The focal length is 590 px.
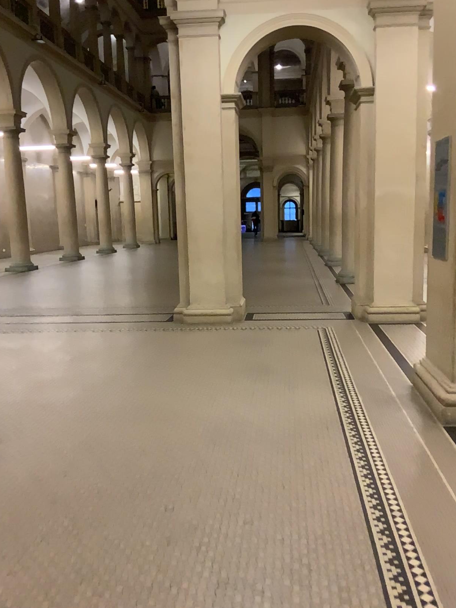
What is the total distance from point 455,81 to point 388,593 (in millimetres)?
3476

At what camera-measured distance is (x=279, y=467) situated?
12.0 ft

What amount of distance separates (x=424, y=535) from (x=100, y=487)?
179cm

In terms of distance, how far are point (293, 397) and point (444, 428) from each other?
1.23m

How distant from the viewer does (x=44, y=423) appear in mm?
4458

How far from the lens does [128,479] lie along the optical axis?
355cm

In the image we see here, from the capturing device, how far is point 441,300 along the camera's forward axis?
14.2 ft

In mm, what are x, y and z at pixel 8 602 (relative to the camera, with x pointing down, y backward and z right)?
(1217, -2451, -897)

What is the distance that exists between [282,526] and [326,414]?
5.37 feet

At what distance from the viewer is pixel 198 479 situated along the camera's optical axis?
354cm

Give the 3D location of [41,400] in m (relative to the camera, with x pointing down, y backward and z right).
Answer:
(0.79, -4.92, -1.53)

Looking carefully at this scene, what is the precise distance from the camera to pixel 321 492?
3.32m

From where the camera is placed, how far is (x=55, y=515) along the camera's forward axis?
124 inches

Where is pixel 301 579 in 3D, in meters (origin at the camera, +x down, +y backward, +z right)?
(1.18, -2.54, 0.32)

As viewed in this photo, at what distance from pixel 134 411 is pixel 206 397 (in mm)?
631

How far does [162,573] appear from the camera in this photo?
2.62 m

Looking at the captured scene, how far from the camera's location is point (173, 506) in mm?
3210
